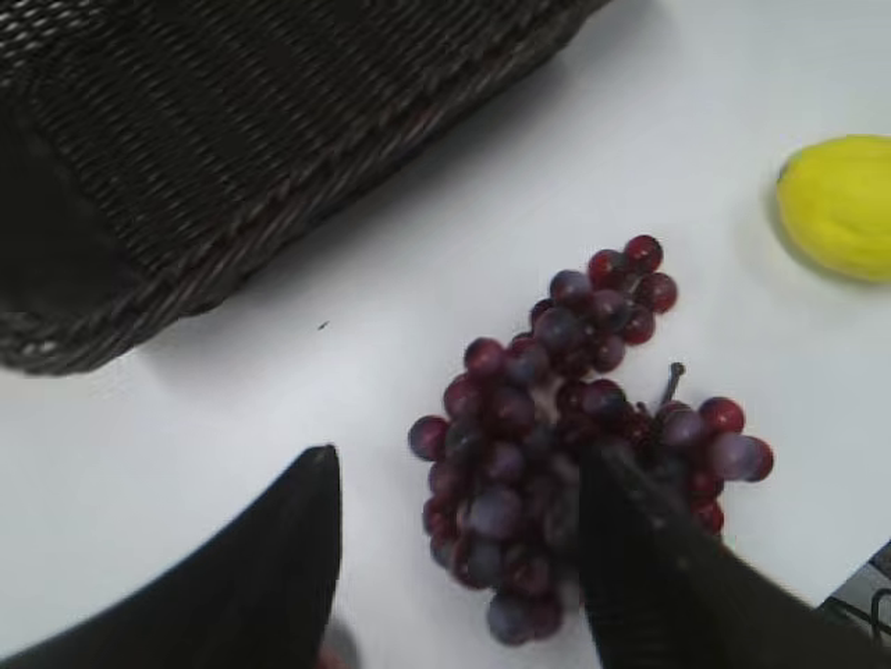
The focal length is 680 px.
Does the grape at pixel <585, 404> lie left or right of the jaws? right
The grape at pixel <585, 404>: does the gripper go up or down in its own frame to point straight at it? down
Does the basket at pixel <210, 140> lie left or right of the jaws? left
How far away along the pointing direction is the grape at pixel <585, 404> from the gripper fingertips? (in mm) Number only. 152
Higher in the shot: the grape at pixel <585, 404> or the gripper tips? the grape at pixel <585, 404>
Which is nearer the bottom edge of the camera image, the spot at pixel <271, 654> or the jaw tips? the spot at pixel <271, 654>
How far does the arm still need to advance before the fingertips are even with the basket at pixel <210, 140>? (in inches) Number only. 9.5
